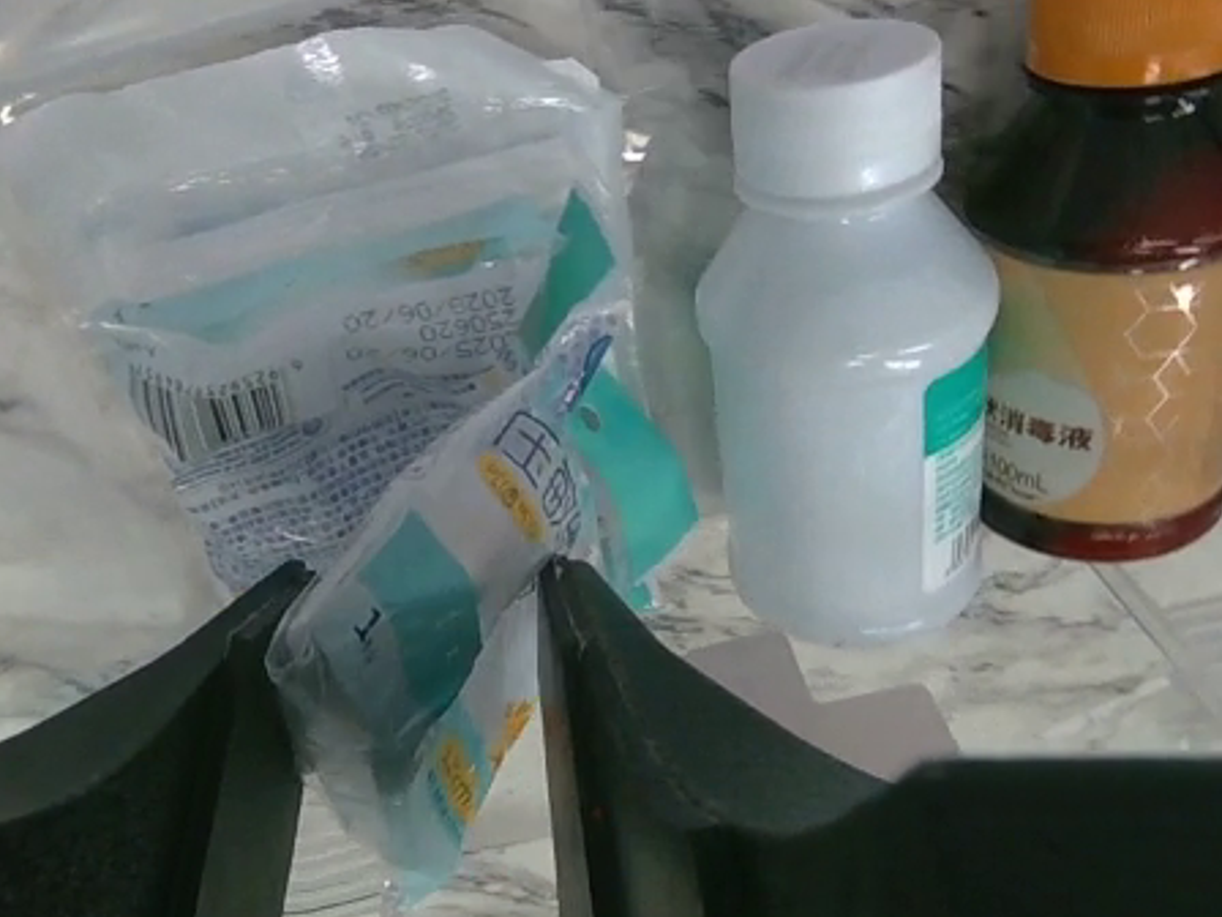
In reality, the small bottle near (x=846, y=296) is four centimetres wide.
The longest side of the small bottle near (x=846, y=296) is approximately ten centimetres.
